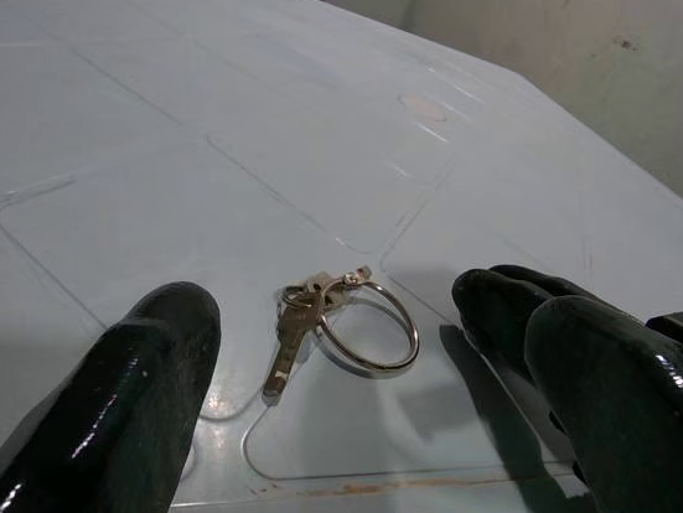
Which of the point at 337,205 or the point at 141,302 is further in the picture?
the point at 337,205

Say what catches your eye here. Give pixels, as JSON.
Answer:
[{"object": "big silver ring", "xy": [348, 322]}]

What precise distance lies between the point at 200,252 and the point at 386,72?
0.414 metres

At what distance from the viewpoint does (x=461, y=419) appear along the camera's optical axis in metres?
0.154

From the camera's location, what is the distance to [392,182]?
0.292 meters

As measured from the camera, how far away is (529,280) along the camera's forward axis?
18.4 cm

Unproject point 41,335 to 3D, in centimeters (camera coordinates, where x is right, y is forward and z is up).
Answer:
(-7.5, 12.5, -2.0)

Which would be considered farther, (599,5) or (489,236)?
(599,5)

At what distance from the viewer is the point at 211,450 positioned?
0.378ft

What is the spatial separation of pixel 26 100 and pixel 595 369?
24.2cm

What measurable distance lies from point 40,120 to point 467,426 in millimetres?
206

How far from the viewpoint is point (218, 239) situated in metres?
0.186

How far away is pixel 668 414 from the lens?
6.4cm

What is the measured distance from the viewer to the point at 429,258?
0.234 m

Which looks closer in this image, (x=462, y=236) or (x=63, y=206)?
(x=63, y=206)

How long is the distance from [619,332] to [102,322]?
0.402 ft

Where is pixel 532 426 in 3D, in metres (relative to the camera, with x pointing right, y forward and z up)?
(0.063, 0.163, -0.056)

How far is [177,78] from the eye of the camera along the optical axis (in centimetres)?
30.7
